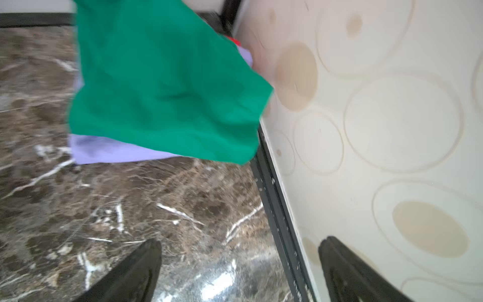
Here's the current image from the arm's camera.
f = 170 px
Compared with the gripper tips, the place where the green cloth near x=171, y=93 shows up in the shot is higher.
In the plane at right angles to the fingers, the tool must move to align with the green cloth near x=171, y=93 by 9.3 cm to the left and 5.0 cm up.
